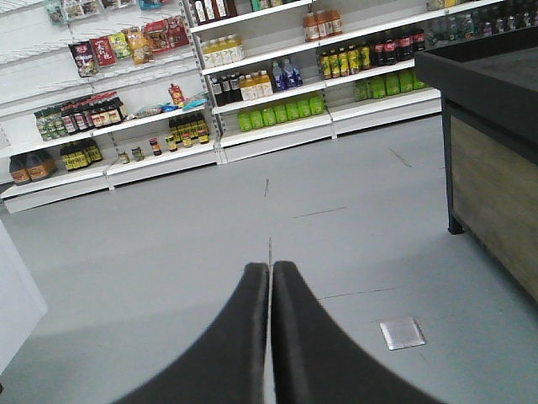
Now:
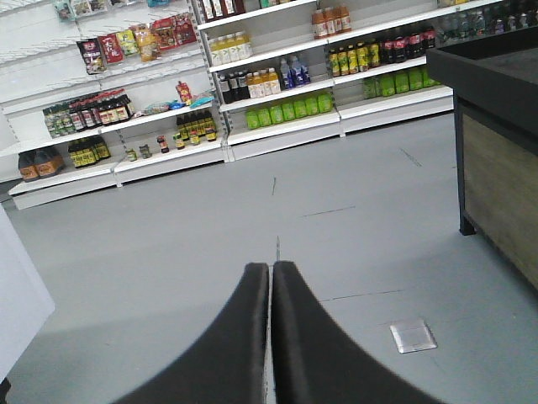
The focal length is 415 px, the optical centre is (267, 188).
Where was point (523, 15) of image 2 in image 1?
[511, 18]
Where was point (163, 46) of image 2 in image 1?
[155, 49]
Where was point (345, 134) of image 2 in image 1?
[337, 136]
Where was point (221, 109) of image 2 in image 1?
[214, 112]
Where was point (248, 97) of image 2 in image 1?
[240, 99]
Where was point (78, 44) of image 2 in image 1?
[70, 47]
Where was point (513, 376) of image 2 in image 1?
[500, 371]
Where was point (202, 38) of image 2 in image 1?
[194, 41]
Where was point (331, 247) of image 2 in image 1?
[323, 247]
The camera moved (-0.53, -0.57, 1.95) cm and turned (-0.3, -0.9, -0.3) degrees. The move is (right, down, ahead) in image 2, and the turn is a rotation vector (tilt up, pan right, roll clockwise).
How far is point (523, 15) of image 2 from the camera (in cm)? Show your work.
Same point in image 1: (511, 18)
Lens distortion: small
With the camera's turn undone = (511, 18) rotated by (0.3, 0.9, 0.3) degrees = (521, 15)
Parallax in x = 521 − 523 = -2 px, too small to triangulate
Depth by eye ≈ 291.7 cm
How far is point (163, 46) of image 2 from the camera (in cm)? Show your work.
Same point in image 1: (155, 49)
Lens distortion: small
With the camera's turn undone = (155, 49) rotated by (0.3, 0.9, 0.3) degrees = (163, 47)
Parallax in y = 47 − 46 = 1 px, too small to triangulate
Depth by eye ≈ 332.7 cm
